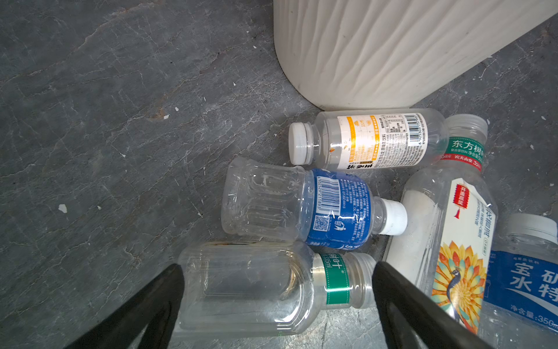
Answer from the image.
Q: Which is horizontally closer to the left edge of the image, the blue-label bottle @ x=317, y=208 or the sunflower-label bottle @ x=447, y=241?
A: the blue-label bottle
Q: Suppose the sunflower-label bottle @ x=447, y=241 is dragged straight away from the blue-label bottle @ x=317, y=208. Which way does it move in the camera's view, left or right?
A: right
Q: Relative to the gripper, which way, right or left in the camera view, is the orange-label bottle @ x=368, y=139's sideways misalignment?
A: right
